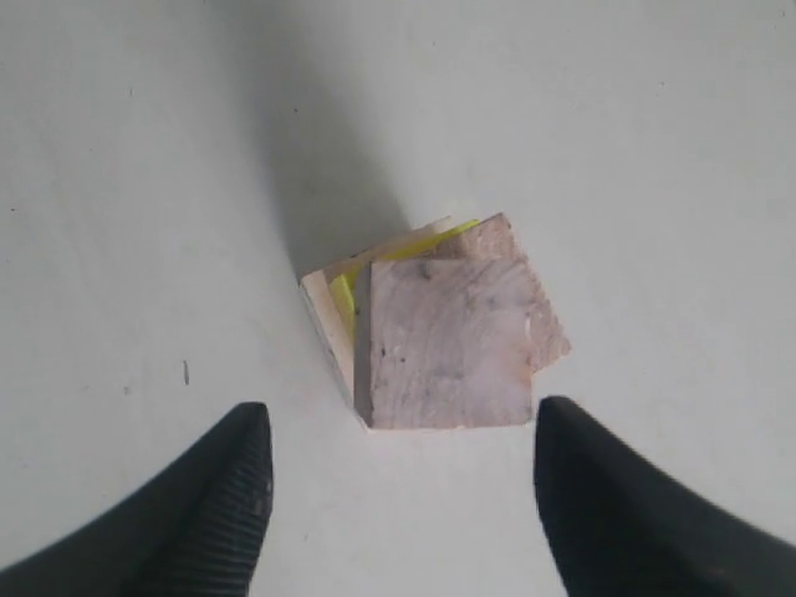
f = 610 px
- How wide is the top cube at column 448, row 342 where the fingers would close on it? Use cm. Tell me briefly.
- Around 4.3cm, I'd say.
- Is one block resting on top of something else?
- Yes, a block is stacked on top of other pieces.
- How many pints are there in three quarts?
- Six pints
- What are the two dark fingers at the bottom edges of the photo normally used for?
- Gripping and picking up objects
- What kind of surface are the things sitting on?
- A plain, pale, lightly marked flat surface
